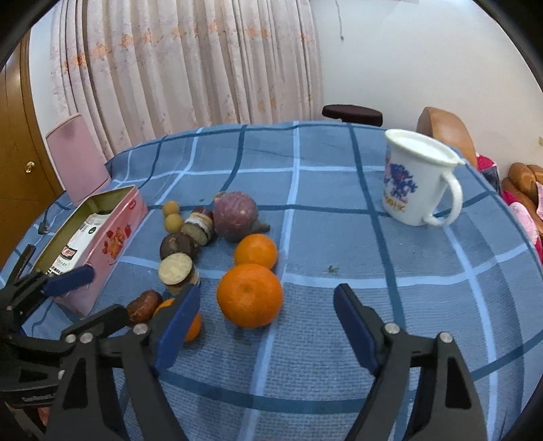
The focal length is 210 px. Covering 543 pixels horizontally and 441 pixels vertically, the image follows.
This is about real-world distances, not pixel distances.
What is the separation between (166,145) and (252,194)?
11.19 inches

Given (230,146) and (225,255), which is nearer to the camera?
(225,255)

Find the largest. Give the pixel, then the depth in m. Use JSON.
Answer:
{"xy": [250, 294], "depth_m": 0.130}

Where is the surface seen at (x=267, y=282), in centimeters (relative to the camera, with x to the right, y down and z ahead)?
(0.2, 3.3, 13.6)

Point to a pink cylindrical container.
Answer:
(76,158)

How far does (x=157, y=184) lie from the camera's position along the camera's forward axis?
1.168ft

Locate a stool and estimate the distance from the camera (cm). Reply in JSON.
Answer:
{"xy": [353, 114], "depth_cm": 154.9}

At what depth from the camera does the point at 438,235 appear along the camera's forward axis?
18.5cm

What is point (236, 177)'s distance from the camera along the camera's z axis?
329 millimetres

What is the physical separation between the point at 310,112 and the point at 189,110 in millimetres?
1459

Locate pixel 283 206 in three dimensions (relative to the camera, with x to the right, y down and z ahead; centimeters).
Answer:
(2.3, -3.2, 25.4)

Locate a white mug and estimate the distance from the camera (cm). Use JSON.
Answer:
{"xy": [419, 181], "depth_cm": 16.7}

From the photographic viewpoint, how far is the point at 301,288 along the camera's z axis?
0.168 m

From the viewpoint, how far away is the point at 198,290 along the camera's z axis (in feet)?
0.365

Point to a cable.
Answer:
[42,226]

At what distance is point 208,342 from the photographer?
0.459 ft

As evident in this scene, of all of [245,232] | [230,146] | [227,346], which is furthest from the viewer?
[230,146]

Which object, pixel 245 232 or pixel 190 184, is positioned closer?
pixel 245 232

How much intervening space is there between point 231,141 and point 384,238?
318 mm

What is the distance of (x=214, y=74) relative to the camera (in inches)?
42.08

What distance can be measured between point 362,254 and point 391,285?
0.145 feet

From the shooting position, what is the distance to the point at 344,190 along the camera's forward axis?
270mm
